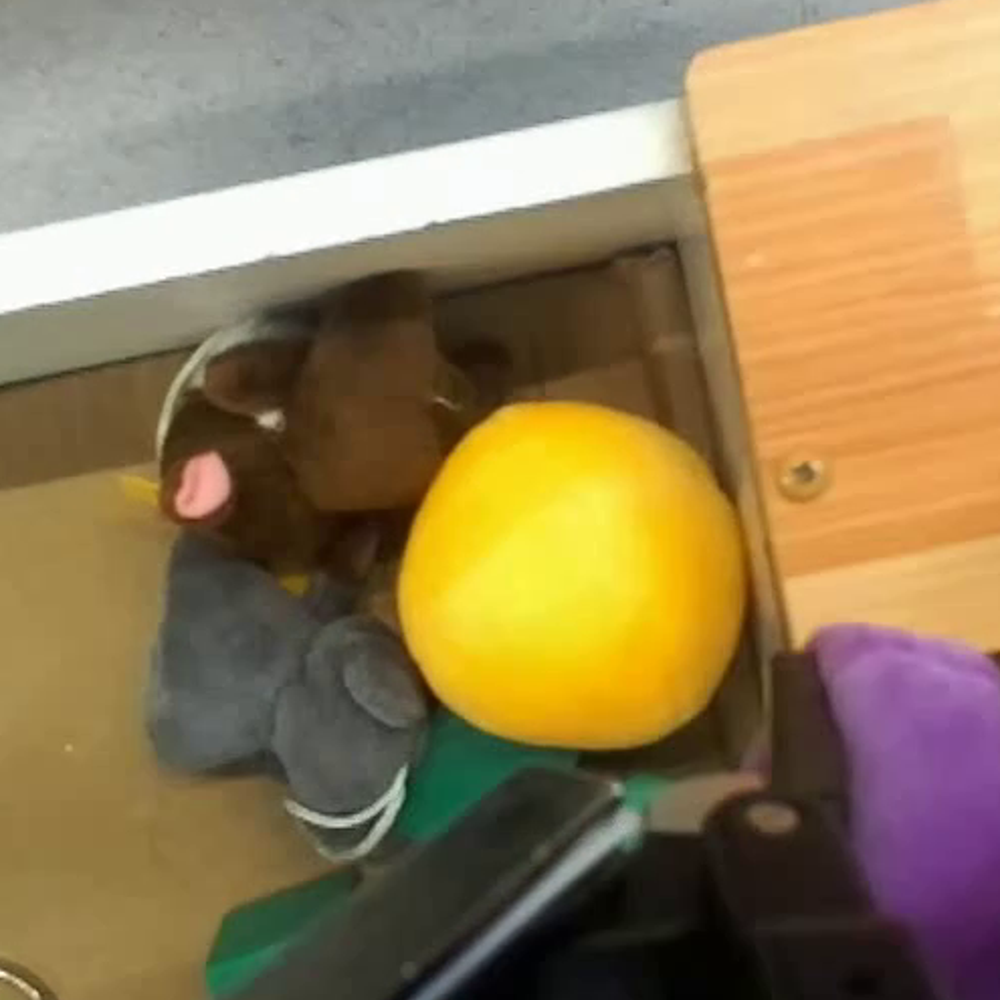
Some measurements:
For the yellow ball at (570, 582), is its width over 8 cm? No.
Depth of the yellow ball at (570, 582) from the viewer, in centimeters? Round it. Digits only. 25
